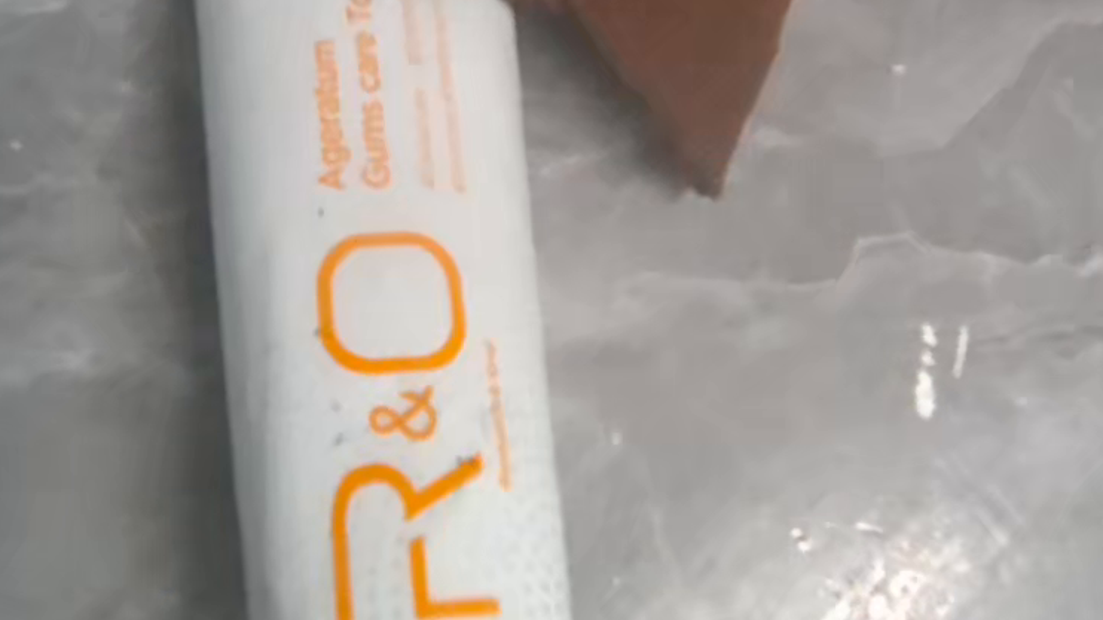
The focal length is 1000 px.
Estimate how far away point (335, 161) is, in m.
0.111
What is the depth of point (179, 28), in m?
0.133
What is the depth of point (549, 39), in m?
0.140
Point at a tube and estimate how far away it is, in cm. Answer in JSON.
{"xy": [399, 503], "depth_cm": 10.0}
